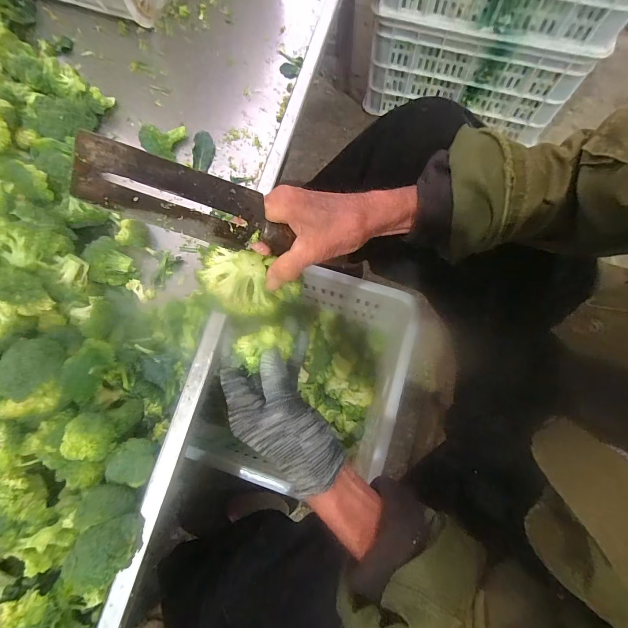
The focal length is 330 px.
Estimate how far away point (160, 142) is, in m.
0.48
